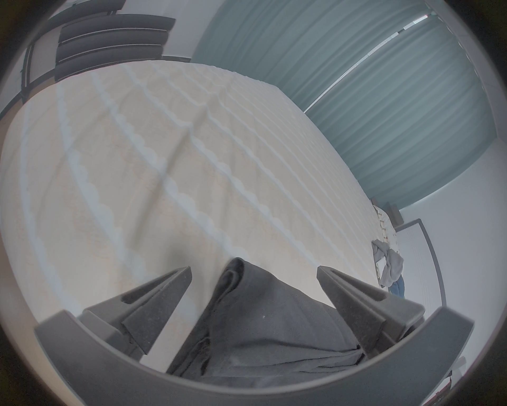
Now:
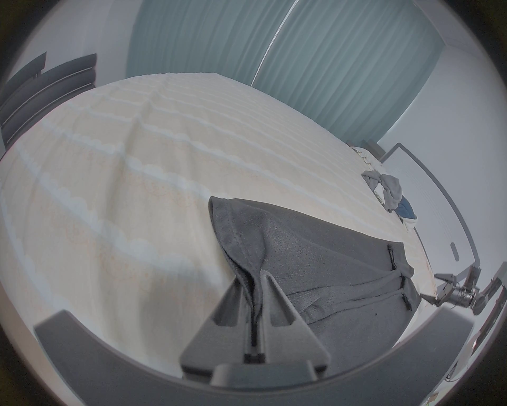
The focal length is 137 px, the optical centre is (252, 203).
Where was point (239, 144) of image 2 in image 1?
[273, 192]
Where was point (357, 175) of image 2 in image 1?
[368, 242]
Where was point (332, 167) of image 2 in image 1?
[348, 232]
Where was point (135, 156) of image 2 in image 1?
[174, 178]
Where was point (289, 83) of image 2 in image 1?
[341, 122]
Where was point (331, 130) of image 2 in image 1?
[362, 182]
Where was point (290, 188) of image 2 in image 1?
[300, 253]
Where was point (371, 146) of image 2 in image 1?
[392, 211]
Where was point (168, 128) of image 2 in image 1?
[214, 150]
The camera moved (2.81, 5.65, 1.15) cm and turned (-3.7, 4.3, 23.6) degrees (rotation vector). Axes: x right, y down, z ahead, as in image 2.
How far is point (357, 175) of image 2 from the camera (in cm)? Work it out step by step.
Same point in image 1: (368, 242)
Lens distortion: too large to triangulate
Depth by eye: about 52.6 cm
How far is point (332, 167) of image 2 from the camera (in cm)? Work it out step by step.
Same point in image 1: (348, 232)
Lens distortion: too large to triangulate
Depth by eye: about 38.8 cm
